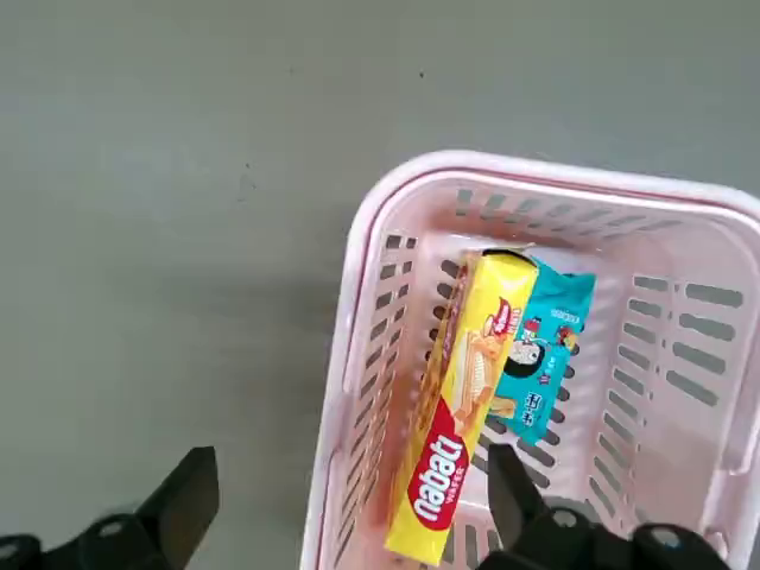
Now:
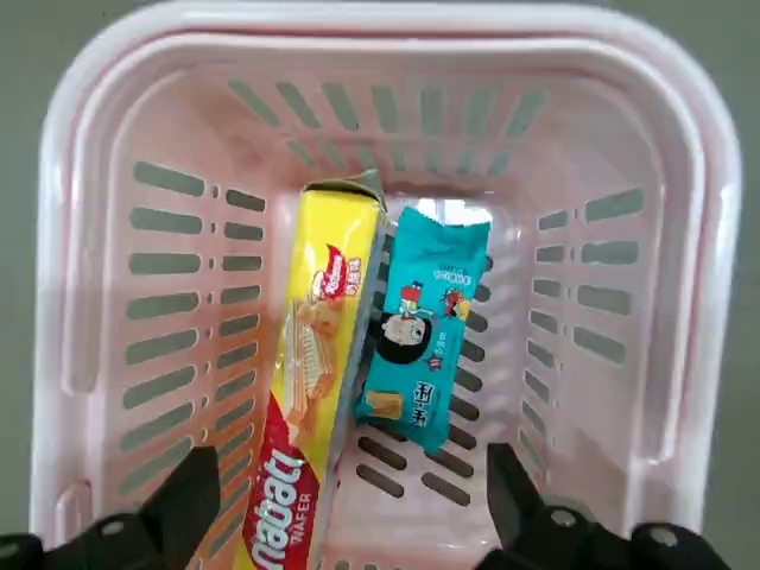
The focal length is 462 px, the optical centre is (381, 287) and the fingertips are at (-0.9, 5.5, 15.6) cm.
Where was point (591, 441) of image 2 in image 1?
[681, 452]
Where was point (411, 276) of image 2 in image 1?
[533, 312]
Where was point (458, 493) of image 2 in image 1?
[541, 477]
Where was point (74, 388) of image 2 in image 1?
[349, 391]
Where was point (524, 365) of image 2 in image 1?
[608, 385]
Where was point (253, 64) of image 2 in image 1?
[490, 189]
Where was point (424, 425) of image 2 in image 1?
[530, 425]
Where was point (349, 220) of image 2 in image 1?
[516, 280]
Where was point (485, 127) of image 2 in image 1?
[623, 225]
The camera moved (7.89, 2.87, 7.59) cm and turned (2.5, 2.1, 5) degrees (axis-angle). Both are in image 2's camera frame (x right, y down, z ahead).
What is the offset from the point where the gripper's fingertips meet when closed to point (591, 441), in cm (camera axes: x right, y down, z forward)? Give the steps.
Same point in image 1: (681, 452)
Lens distortion: small
Corrected for the turn = (681, 452) rotated by (-2.5, -2.1, -5) degrees = (676, 445)
Parallax in x = 676 − 591 = 85 px
Pixels from centre = 676 − 381 = 295 px
Depth = (focal length × move right − pixels from centre × move ahead) ÷ parallax = (462 × 7.89 − 295 × 7.59) ÷ 85 = (3645.18 − 2239.05) ÷ 85 = 1406.13 ÷ 85 = 16.5 cm
Right of the camera = (x − centre x) × depth ÷ focal length = (591 − 381) × 16.5 ÷ 462 = 7.5 cm
Down from the camera = (y − centre y) × depth ÷ focal length = (441 − 287) × 16.5 ÷ 462 = 5.5 cm
From the fingertips = (right, down, depth) − fingertips = (7.5, 5.5, 16.5) − (-0.9, 5.5, 15.6) = (8.4, 0.0, 0.9) cm
Is that point where the fingertips would close? no
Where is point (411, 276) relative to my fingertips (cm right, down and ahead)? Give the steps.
Same point in image 1: (533, 312)
Lens distortion: small
Corrected for the turn = (533, 312) rotated by (-2.5, -2.1, -5) degrees = (517, 319)
Parallax in x = 517 − 411 = 106 px
Pixels from centre = 517 − 381 = 136 px
Depth = (focal length × move right − pixels from centre × move ahead) ÷ parallax = (462 × 7.89 − 136 × 7.59) ÷ 106 = (3645.18 − 1032.24) ÷ 106 = 2612.94 ÷ 106 = 24.7 cm
Right of the camera = (x − centre x) × depth ÷ focal length = (411 − 381) × 24.7 ÷ 462 = 1.6 cm
Down from the camera = (y − centre y) × depth ÷ focal length = (276 − 287) × 24.7 ÷ 462 = -0.6 cm
From the fingertips = (right, down, depth) − fingertips = (1.6, -0.6, 24.7) − (-0.9, 5.5, 15.6) = (2.5, -6.1, 9.1) cm
Is that point where the fingertips would close? no
